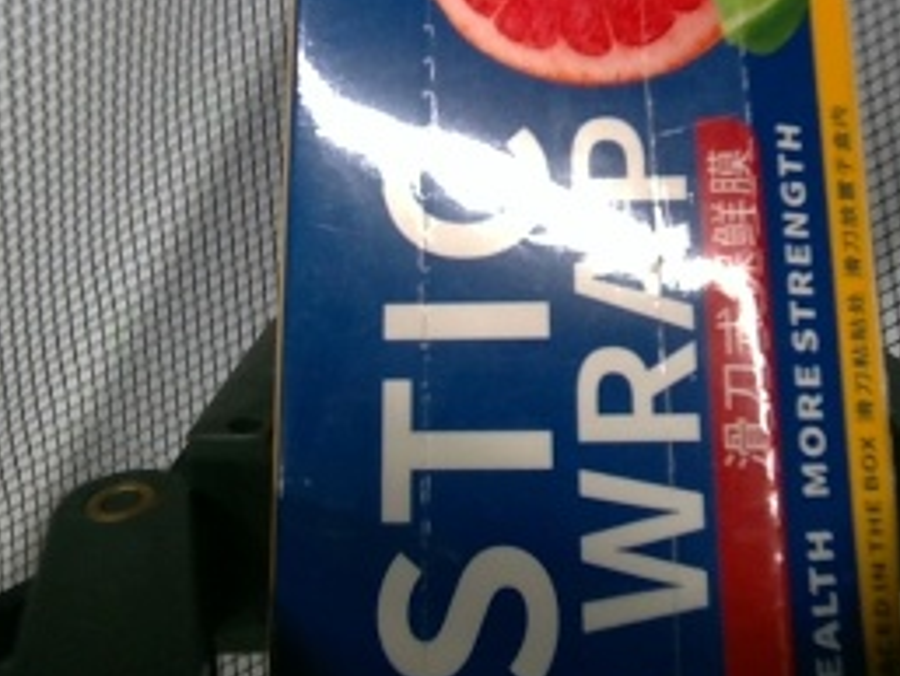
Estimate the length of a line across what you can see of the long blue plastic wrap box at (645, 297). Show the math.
Real span ≈ 5.7 cm
Opposite edges: (285, 297), (873, 297)
Span in the image = 873 - 285 = 588 px
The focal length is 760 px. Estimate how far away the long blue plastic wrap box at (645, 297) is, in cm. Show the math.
Depth = focal length × real span / span in the image = 760 × 5.7 / 588 = 7.4 cm
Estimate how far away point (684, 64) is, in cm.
7.7
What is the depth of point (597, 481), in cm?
7.0
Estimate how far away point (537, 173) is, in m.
0.076
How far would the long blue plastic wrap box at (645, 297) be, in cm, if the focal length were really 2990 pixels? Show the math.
Depth = focal length × real span / span in the image = 2990 × 5.7 / 588 = 29.0 cm
